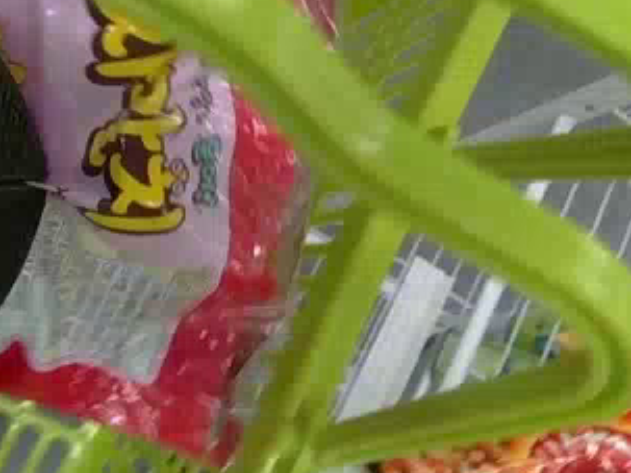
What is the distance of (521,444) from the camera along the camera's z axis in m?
0.412

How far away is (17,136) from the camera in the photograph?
158 millimetres

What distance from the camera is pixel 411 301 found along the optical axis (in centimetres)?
76.4

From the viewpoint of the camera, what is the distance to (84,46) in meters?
0.160

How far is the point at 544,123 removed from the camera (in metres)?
0.550
